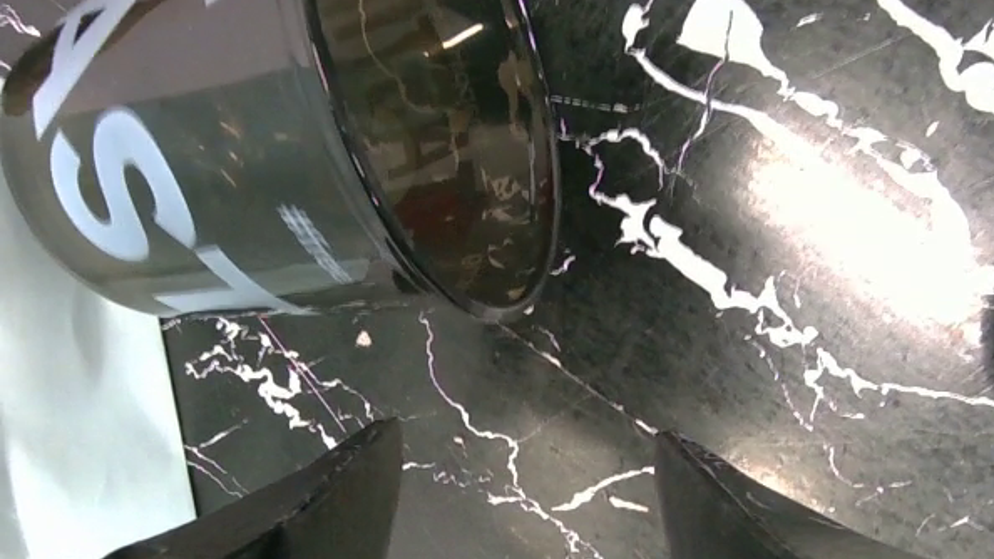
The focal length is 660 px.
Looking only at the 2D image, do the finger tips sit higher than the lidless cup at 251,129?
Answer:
No
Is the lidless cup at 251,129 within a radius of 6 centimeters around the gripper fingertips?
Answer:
No
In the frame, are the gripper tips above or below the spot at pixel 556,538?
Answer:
Above
